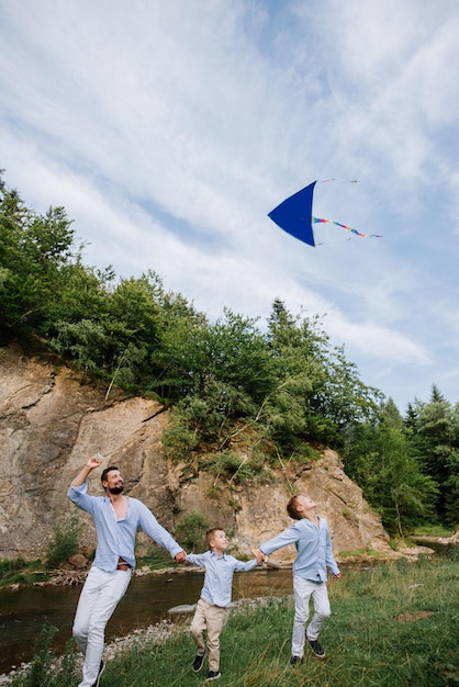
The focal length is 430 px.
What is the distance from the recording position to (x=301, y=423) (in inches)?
1099

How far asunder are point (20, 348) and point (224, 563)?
20.1 metres

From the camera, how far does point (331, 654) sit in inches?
190

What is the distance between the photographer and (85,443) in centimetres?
2122

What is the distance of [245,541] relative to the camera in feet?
74.6

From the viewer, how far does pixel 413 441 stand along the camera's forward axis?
150 ft

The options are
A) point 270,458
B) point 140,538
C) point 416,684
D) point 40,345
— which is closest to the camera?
point 416,684

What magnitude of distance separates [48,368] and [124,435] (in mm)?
5308

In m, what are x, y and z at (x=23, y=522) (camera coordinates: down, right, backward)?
(7.17, -8.23, -17.17)

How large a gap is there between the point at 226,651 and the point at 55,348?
20079 millimetres

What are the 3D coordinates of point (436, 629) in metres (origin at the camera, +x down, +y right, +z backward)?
(3.16, 2.28, -4.74)

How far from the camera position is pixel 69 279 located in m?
29.4

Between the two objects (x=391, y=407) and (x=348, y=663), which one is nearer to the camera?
(x=348, y=663)

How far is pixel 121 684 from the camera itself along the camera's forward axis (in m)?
4.42

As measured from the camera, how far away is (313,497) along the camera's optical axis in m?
27.1

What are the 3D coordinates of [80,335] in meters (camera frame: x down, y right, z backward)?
(-0.45, -8.06, -23.27)

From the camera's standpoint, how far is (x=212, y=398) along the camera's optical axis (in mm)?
26188

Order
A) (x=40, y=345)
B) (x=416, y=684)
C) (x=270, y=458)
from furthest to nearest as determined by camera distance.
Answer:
(x=270, y=458) → (x=40, y=345) → (x=416, y=684)

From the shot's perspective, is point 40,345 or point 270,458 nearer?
point 40,345

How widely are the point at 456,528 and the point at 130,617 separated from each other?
121 feet

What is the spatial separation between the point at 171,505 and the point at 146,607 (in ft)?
35.4

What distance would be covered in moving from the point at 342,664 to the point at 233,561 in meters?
1.57

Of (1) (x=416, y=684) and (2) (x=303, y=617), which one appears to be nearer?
(1) (x=416, y=684)
